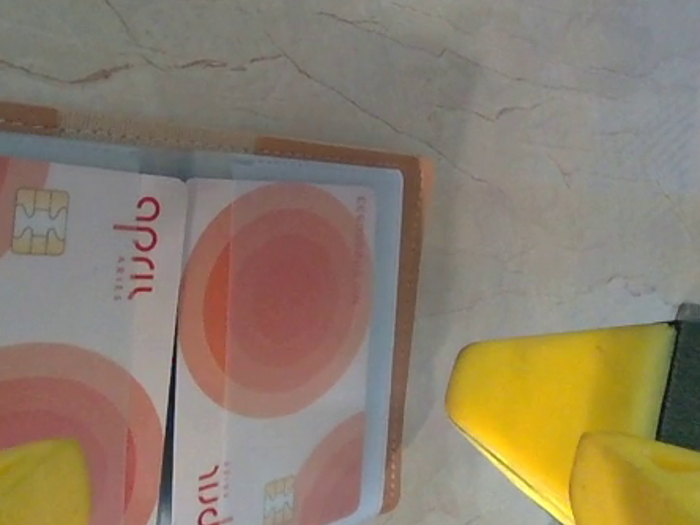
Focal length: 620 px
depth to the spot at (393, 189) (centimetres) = 16.1
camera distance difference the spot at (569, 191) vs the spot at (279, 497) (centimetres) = 10.2
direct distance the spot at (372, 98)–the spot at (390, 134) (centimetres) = 1.2
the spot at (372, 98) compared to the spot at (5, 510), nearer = spot at (5, 510)
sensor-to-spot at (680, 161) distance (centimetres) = 32.5
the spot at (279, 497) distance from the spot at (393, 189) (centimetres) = 8.0
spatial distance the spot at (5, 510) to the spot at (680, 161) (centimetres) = 34.1
